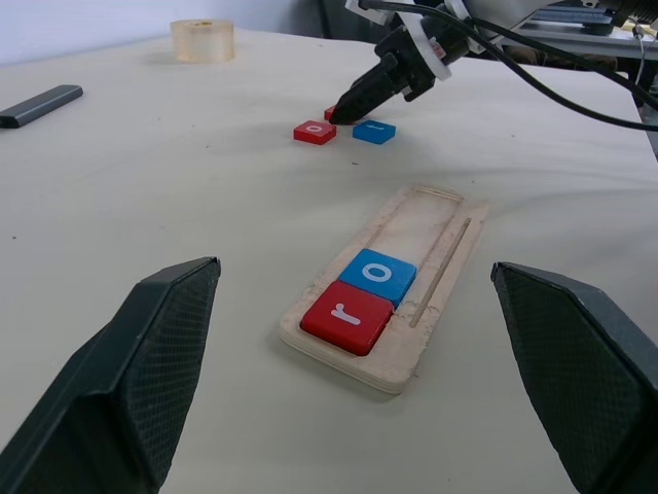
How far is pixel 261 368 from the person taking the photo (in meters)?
0.158

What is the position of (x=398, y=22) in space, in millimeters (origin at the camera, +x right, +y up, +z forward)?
(55, 180, 316)

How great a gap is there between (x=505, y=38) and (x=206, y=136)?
0.825ft

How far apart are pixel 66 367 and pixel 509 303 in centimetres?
9.0

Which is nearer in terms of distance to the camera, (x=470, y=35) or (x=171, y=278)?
(x=171, y=278)

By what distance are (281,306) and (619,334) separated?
14.3 cm

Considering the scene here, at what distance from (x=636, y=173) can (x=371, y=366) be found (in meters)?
0.305

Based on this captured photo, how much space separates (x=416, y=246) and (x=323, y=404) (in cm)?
10.5

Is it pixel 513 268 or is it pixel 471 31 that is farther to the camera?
pixel 471 31

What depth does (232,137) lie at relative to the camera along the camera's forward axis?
354 mm

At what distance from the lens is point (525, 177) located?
0.305 meters

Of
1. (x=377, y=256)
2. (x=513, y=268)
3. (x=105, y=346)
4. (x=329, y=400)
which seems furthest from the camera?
(x=377, y=256)

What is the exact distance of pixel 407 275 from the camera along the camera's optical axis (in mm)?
190

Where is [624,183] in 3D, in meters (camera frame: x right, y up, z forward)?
(0.226, 0.051, 0.305)

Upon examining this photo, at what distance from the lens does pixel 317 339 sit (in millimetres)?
161

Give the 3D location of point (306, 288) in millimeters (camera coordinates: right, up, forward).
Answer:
(-11, -19, 199)

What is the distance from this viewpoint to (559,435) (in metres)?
0.073

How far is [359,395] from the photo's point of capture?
0.150m

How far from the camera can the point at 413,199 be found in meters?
0.265

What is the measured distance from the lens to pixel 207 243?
224mm

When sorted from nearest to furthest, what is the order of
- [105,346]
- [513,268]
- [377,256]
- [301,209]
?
[105,346] → [513,268] → [377,256] → [301,209]

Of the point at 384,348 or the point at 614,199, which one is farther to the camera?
the point at 614,199

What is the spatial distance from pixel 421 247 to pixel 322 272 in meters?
0.055
